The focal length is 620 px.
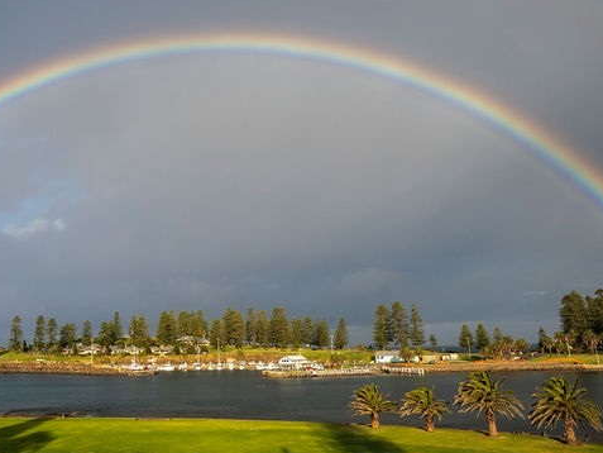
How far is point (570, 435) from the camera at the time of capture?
54.0 m

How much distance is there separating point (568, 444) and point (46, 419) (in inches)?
2008

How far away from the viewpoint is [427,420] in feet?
202

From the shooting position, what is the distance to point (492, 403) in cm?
5936

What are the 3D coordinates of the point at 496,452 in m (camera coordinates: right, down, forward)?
(14.16, 16.96, 49.54)

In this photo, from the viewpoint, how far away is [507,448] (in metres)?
51.4

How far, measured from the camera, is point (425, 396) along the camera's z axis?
61121 mm

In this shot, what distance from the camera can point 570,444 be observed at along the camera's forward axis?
5314 centimetres

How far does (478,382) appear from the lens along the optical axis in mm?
60407

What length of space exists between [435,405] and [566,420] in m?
11.2

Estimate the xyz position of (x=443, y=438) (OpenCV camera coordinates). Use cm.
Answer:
(1162, 1810, 5561)

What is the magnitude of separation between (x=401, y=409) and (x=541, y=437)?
11.8 m

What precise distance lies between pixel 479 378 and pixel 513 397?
6.86 meters

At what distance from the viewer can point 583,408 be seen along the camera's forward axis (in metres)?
55.2

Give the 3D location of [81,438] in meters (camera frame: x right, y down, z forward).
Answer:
(-18.83, 18.15, 51.03)

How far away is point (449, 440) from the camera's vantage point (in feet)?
178
